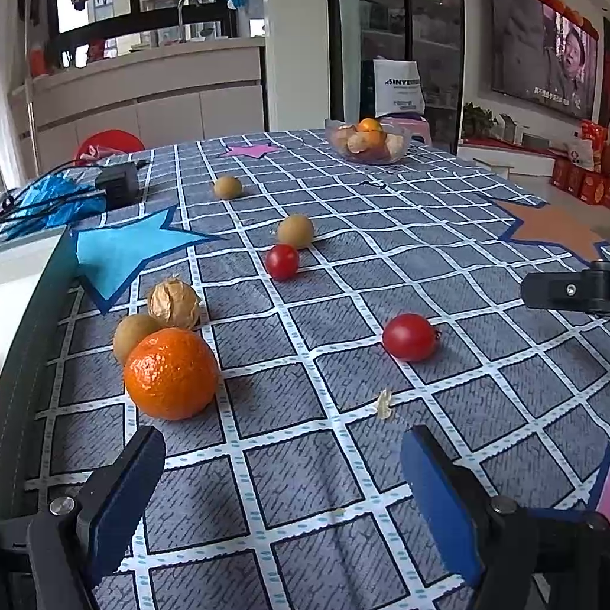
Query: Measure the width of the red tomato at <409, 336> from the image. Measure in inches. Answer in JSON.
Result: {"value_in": 1.0}
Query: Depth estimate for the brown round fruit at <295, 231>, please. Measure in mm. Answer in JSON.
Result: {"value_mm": 243}
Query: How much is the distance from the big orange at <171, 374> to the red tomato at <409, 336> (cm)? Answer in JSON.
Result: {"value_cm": 10.3}
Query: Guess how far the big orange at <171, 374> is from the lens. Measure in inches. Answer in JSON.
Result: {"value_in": 5.1}
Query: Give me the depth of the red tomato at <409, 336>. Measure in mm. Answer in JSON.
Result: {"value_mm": 156}
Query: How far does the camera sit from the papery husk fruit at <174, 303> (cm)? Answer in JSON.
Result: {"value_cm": 17.8}
